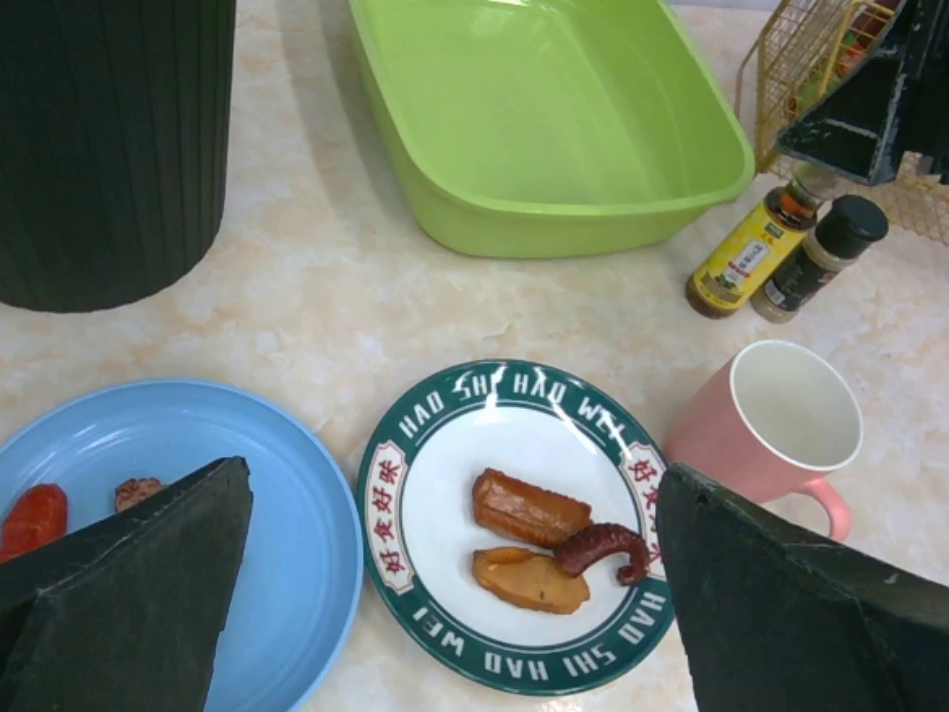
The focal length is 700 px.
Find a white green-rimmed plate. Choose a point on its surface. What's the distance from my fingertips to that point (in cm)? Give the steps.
Where the fingertips would meet: at (446, 480), depth ≈ 14.9 cm
White green-rimmed plate: at (503, 414), depth ≈ 44.7 cm
Ahead = object depth - fingertip depth = 44.7 - 14.9 = 29.8 cm
Right of the fingertips ≈ 3.6 cm
Down from the fingertips ≈ -0.3 cm
Total distance = √(ahead² + right² + down²) = √(29.8² + 3.6² + (-0.3)²) = 30.0 cm
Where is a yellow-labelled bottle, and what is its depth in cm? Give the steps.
Location: (729, 276)
Opposite edges: (742, 221), (783, 258)
Apparent size = √((783 - 742)² + (258 - 221)²) = 55 px
True size ≈ 3.8 cm
Distance from the camera = focal length × true size / apparent size = 700 × 3.8 / 55 = 48.4 cm
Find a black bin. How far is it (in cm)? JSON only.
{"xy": [26, 114], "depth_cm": 28.8}
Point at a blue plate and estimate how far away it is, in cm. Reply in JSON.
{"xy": [145, 428], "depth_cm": 38.6}
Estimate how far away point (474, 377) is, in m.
0.44
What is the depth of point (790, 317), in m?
0.56
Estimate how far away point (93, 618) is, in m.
0.09
